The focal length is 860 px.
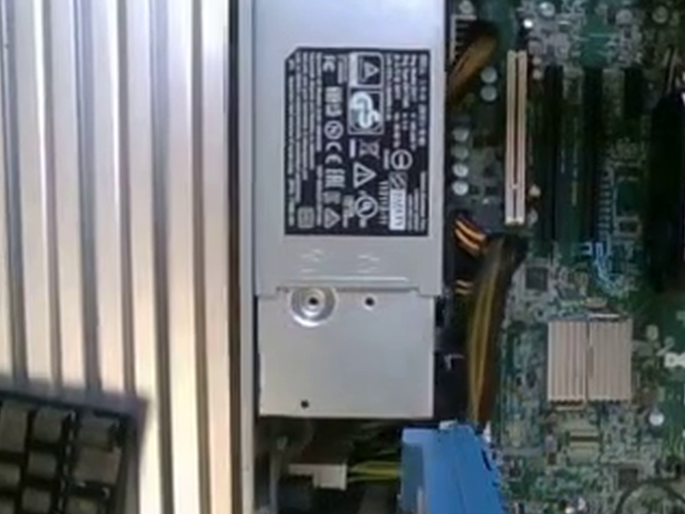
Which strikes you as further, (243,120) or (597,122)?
(597,122)

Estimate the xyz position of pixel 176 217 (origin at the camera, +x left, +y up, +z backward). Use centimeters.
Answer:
(9.0, 2.0, -48.5)

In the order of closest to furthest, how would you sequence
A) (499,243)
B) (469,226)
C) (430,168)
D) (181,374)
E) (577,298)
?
(430,168) < (499,243) < (469,226) < (577,298) < (181,374)

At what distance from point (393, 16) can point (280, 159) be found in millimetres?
63

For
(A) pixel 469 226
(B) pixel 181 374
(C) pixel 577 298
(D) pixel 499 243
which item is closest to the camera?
(D) pixel 499 243

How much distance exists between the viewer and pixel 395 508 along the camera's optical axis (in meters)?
0.384

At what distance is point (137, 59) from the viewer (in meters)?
0.488

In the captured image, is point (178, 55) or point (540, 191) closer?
point (540, 191)

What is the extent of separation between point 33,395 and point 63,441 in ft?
0.104

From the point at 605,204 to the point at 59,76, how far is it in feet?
0.991

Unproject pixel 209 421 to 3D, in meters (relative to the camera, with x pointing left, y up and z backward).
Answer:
(0.075, -0.093, -0.481)

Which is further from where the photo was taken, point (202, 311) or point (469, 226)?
point (202, 311)

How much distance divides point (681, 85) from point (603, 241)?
9.0cm

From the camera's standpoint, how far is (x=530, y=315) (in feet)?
1.462

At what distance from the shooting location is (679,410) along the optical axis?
43.8 centimetres

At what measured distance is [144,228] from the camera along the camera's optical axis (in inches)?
19.11

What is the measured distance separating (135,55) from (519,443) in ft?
0.967

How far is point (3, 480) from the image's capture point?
447mm

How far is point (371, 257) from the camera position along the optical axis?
0.304m

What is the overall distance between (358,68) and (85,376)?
0.268 metres

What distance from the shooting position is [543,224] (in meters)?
0.444

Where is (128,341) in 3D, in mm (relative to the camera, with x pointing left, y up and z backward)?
(118, -48, -484)

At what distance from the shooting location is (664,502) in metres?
0.437
